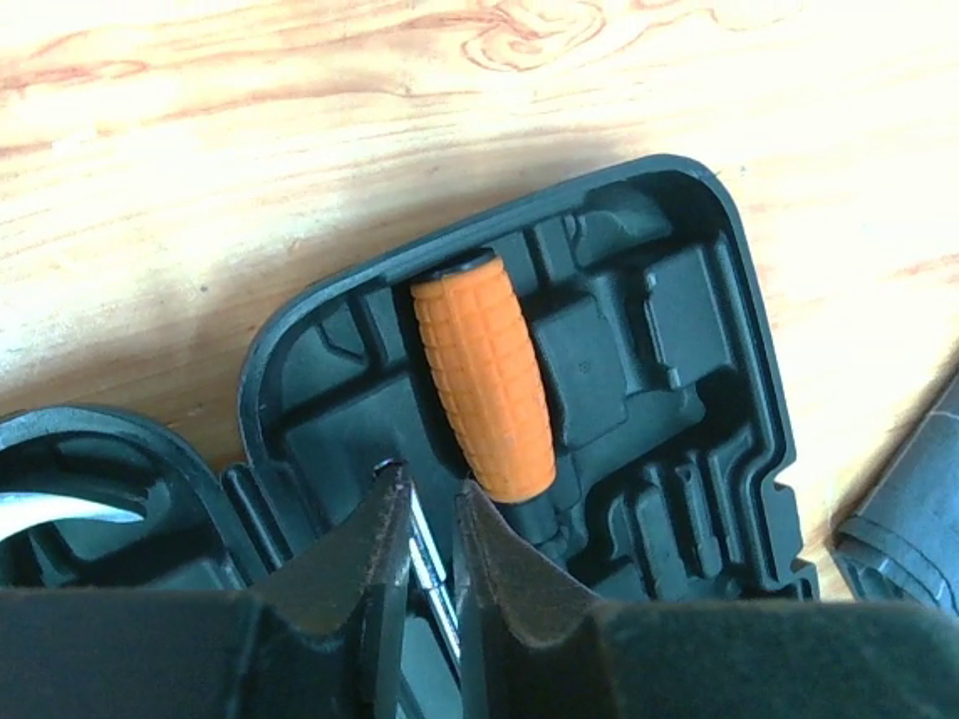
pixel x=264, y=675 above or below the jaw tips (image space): below
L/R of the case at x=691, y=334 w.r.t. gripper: right
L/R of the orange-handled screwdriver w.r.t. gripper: right
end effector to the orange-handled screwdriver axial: 2.4 centimeters
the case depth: 18.7 centimeters
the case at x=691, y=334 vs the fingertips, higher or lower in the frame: higher
